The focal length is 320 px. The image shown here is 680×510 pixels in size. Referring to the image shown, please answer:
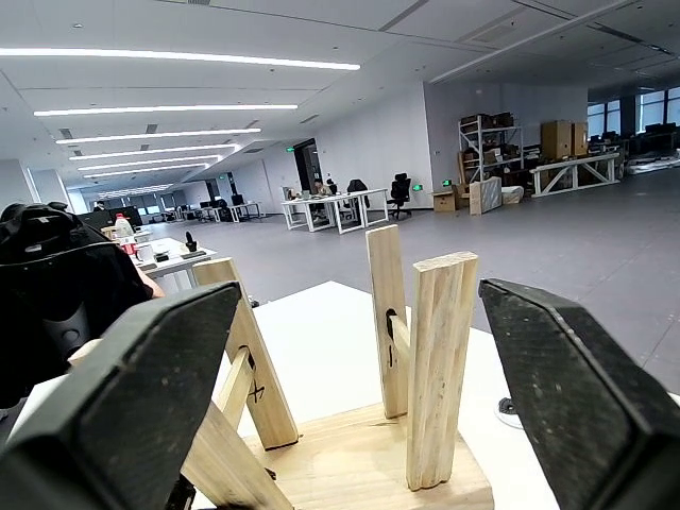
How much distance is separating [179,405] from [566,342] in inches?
3.14

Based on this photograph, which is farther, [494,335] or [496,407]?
[496,407]

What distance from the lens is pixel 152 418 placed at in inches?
2.38

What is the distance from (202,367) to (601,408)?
0.270 ft

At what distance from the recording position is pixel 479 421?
1.204 feet

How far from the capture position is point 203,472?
0.504ft

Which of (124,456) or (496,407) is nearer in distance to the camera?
(124,456)

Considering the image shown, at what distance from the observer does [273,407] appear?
280mm

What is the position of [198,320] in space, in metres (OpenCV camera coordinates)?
(-0.037, 0.012, 0.078)

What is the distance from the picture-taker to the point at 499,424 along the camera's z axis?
0.360 metres

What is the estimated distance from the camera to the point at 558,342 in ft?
0.212

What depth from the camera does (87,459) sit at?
0.046 meters

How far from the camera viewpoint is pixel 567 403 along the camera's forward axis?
0.062 metres

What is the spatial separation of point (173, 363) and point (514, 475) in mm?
322

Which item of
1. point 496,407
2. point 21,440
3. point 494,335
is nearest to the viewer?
point 21,440

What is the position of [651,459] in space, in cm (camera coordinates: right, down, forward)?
(4.3, 2.7, 4.6)

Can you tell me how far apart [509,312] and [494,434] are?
0.329 m

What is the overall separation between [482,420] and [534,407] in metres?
0.344

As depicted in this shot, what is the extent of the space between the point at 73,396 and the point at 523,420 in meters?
0.091

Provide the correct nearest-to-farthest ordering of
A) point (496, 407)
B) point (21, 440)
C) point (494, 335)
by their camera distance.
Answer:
point (21, 440) → point (494, 335) → point (496, 407)

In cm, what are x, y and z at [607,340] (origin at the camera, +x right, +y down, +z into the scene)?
(4.7, 1.3, 6.0)

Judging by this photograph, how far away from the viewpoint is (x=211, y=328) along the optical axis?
0.084 m

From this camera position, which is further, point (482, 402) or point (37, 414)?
point (482, 402)
